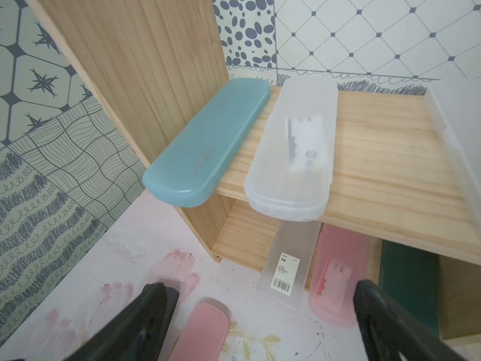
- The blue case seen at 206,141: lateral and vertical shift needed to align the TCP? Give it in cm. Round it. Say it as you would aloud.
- left by six centimetres, up by two centimetres
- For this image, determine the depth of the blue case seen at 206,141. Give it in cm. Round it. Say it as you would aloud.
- twenty-three centimetres
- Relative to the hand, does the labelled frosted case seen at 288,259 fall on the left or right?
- right
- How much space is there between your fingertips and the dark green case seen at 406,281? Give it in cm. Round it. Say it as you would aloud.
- thirty-two centimetres
